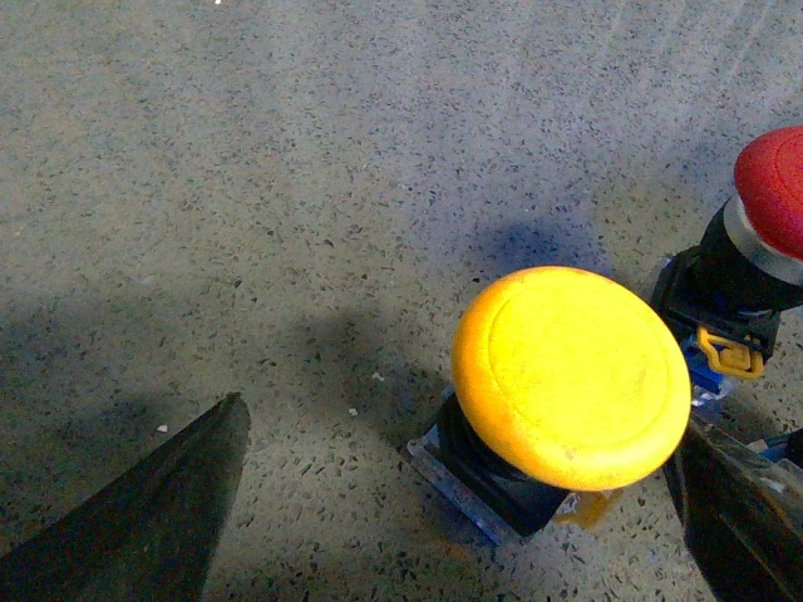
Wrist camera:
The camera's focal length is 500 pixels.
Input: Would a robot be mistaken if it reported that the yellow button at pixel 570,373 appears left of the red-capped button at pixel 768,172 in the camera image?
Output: No
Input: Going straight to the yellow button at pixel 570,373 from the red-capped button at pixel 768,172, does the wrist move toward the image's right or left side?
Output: Left
